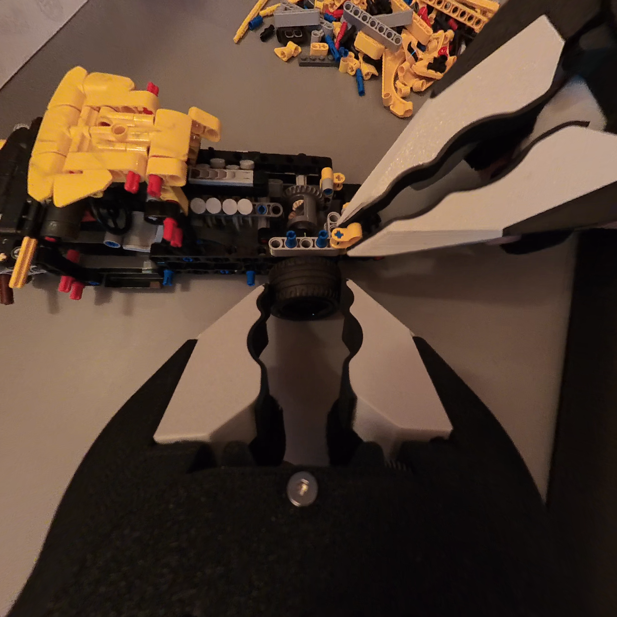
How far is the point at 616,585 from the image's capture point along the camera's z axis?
129mm

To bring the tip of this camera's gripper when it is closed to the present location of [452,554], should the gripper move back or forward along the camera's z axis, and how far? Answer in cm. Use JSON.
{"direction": "back", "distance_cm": 11.1}

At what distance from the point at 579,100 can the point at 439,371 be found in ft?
0.406

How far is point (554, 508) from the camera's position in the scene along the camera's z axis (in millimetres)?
150

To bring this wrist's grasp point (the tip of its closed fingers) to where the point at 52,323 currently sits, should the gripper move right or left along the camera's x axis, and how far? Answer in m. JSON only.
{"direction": "left", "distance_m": 0.149}

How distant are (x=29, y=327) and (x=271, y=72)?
255 millimetres

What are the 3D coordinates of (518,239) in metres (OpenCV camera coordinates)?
(0.100, -0.033, 0.123)

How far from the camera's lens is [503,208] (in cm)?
10.1

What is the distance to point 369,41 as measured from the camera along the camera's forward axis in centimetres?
21.1

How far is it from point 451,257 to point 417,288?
38mm

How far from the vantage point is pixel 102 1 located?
8.47 inches

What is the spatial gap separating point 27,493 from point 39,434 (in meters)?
0.027

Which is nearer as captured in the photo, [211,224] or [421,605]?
[421,605]

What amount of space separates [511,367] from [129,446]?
0.214 meters

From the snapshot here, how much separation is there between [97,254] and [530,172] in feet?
0.678

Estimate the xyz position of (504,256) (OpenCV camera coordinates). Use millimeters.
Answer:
(150, -40, 198)

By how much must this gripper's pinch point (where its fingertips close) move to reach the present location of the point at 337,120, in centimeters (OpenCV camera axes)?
(2.4, -14.0, 6.0)

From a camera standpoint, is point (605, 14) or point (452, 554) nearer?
point (452, 554)

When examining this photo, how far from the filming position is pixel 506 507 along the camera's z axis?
0.051 m

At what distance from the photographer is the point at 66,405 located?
14.0 cm

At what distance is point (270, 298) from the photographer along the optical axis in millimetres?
140

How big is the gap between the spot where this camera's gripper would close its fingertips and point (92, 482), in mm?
120

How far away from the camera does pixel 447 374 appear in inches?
3.12

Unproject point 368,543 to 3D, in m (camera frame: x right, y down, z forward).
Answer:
(0.010, 0.039, 0.043)

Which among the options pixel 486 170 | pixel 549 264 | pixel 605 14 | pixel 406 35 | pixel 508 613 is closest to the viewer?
pixel 508 613

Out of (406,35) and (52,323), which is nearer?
(52,323)

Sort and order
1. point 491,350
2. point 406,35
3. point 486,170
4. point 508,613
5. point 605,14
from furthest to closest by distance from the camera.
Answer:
1. point 406,35
2. point 491,350
3. point 486,170
4. point 605,14
5. point 508,613
